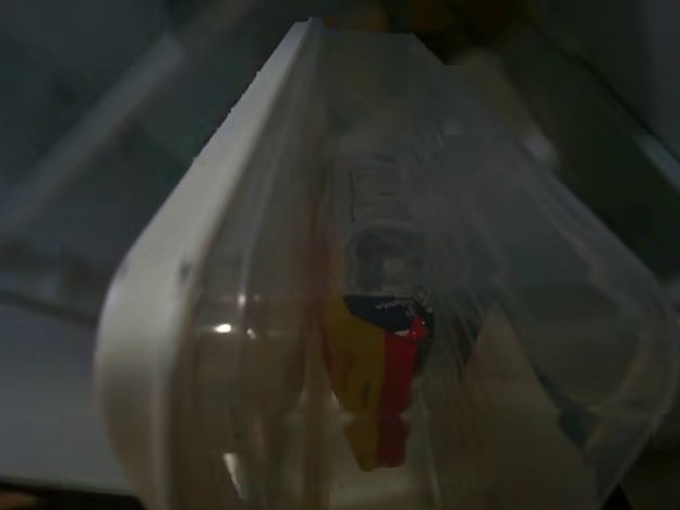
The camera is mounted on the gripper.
Of pixel (x=251, y=490) and pixel (x=298, y=456), the one farther from the camera is pixel (x=298, y=456).
From the viewpoint of this photo, pixel (x=531, y=489) is 4 inches away.
The distance between the lens and pixel (x=530, y=448) is 4 inches.
Seen from the camera, pixel (x=269, y=260) lies at a depth of 3 inches.
The Euclidean distance from pixel (x=531, y=489) to pixel (x=269, y=260) measures 3 inches.
